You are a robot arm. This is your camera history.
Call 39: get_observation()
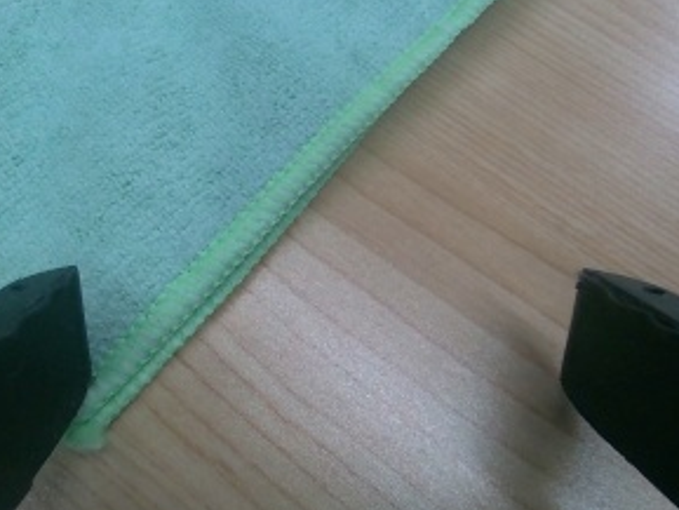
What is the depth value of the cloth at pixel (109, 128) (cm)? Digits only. 11.2
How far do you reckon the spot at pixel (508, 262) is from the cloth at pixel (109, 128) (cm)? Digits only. 9.4
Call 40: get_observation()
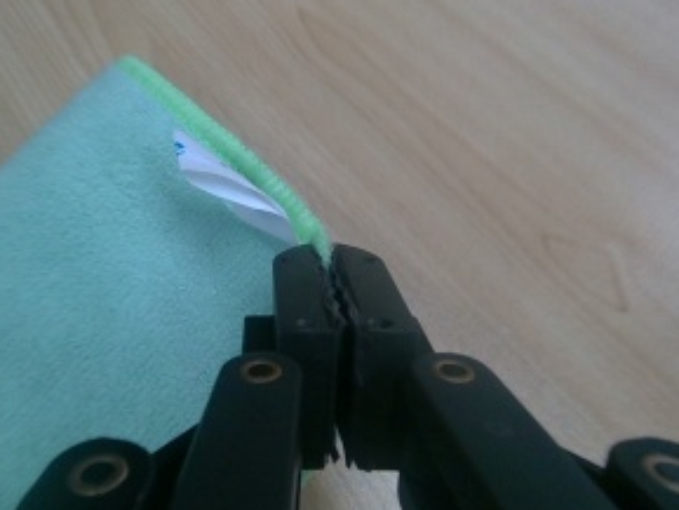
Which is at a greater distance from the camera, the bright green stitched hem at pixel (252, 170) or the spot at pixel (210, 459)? bright green stitched hem at pixel (252, 170)
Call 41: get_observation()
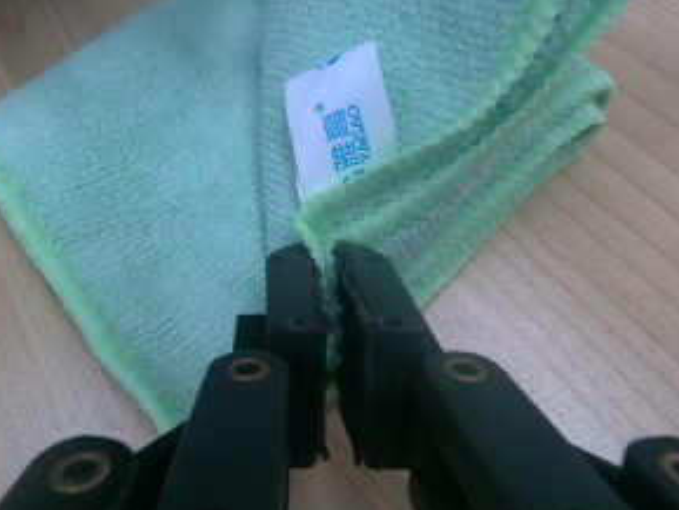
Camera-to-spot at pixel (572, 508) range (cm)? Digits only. 5.0
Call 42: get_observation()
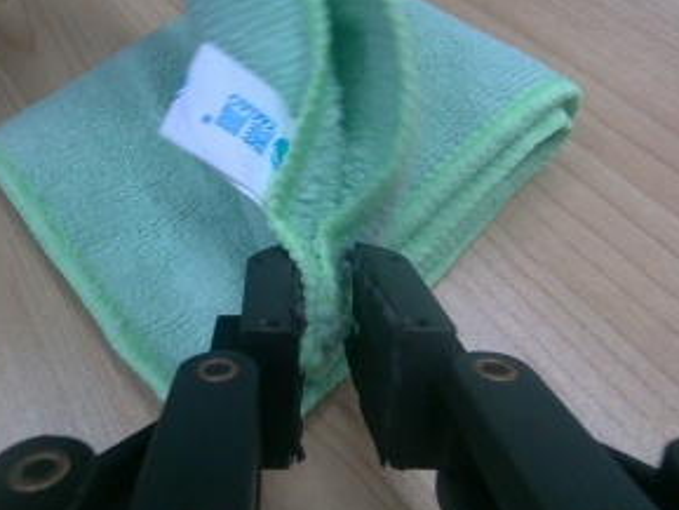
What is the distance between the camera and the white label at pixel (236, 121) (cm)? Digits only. 9.3
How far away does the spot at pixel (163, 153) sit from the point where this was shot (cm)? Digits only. 13.9
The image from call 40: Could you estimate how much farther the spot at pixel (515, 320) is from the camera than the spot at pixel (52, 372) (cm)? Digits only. 3.2
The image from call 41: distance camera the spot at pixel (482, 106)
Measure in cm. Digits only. 9.8
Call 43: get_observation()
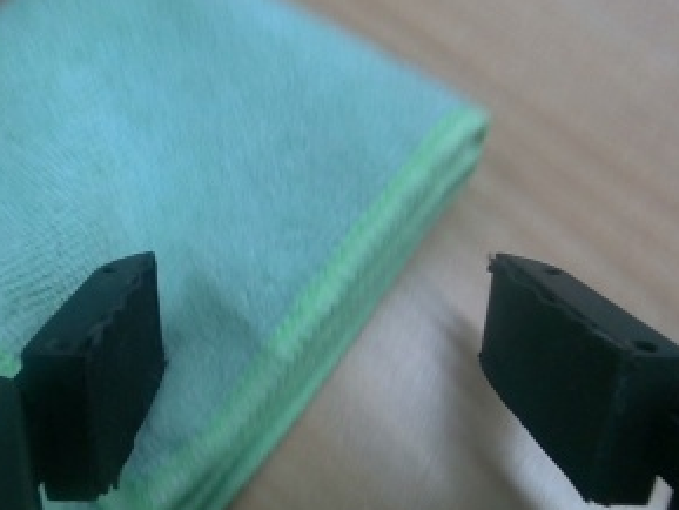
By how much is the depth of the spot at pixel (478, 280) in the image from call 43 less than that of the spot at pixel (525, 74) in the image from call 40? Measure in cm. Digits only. 7.2
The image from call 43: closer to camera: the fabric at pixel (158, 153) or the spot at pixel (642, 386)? spot at pixel (642, 386)
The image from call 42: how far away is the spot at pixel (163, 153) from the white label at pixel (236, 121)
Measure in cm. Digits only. 5.5
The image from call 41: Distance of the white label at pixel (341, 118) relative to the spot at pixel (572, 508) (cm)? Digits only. 7.9
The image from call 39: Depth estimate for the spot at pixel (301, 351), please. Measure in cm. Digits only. 10.2
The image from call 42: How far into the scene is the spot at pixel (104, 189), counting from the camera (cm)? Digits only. 13.4
